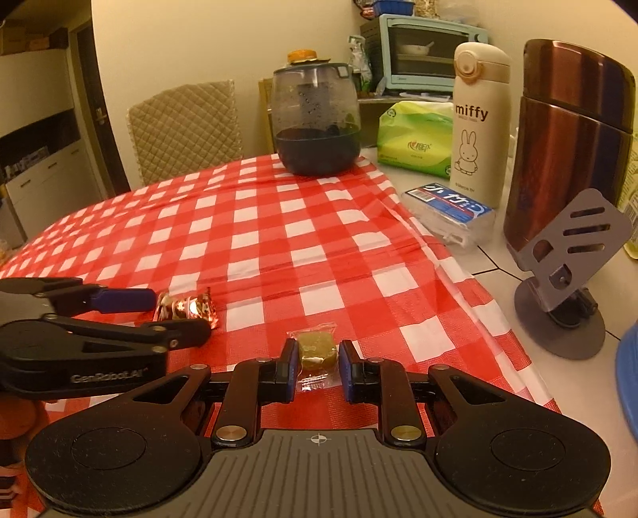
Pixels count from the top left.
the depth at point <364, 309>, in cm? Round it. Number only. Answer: 20
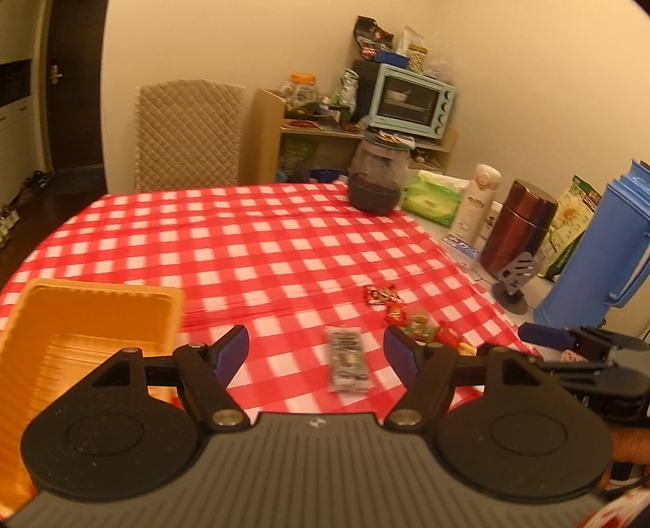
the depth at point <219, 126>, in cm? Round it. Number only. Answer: 107
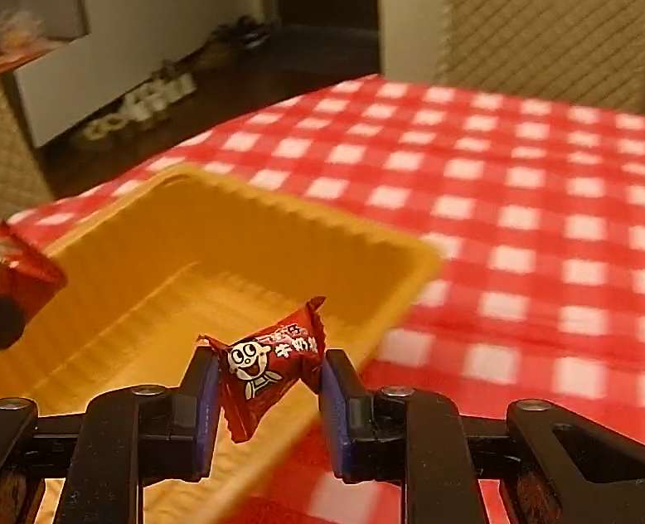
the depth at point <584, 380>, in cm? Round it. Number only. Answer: 34
